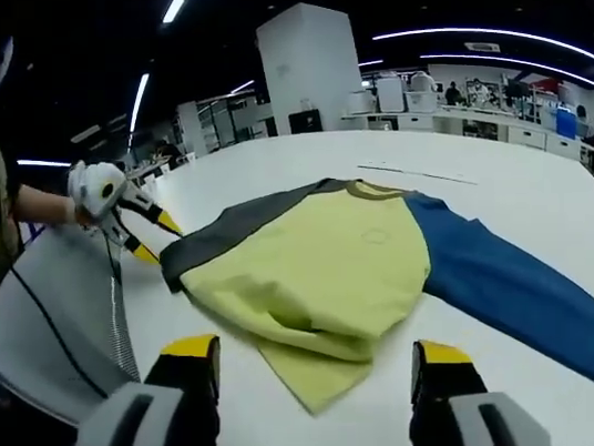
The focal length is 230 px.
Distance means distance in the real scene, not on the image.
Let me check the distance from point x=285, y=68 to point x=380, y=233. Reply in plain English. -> Measured point to point, point x=285, y=68 and point x=380, y=233 are 10.7 feet apart.
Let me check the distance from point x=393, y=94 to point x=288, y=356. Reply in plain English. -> Measured point to point, point x=393, y=94 and point x=288, y=356 are 8.4 feet apart.
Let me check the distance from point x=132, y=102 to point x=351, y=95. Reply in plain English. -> Measured point to point, point x=132, y=102 and point x=351, y=95 are 15.5 feet apart.
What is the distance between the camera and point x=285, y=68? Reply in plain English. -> The depth at point x=285, y=68 is 8.9 feet.
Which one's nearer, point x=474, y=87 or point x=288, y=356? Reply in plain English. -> In the depth comparison of point x=474, y=87 and point x=288, y=356, the closer one is point x=288, y=356.
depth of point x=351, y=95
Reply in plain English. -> The distance from the camera to point x=351, y=95 is 7.8 feet.
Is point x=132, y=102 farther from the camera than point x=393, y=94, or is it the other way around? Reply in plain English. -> Checking point x=132, y=102 against point x=393, y=94, the farther from the camera turns out to be point x=132, y=102.
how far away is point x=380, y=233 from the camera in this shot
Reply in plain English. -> The estimated depth of point x=380, y=233 from the camera is 0.9 feet.
